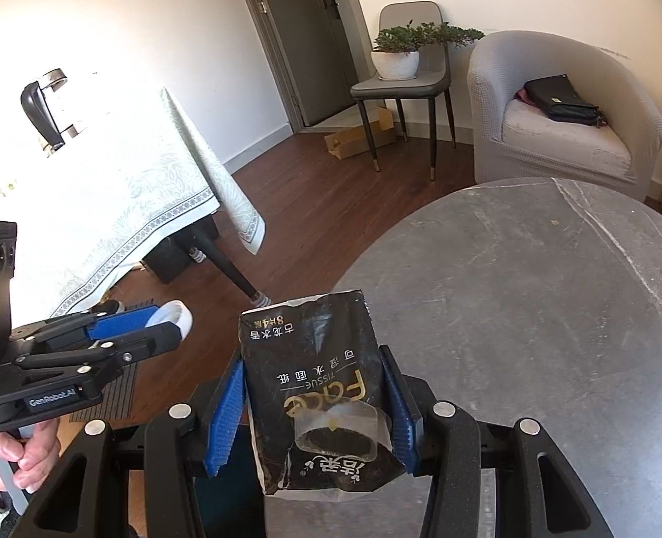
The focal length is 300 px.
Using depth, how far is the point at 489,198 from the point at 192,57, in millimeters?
About 2016mm apart.

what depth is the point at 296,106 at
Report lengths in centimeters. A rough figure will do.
Approximately 215cm.

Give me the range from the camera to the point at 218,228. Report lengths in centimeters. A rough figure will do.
143cm.

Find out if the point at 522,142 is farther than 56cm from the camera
yes

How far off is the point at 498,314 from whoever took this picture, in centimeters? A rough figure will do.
Maybe 18cm.

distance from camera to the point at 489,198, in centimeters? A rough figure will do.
Looks like 27cm.

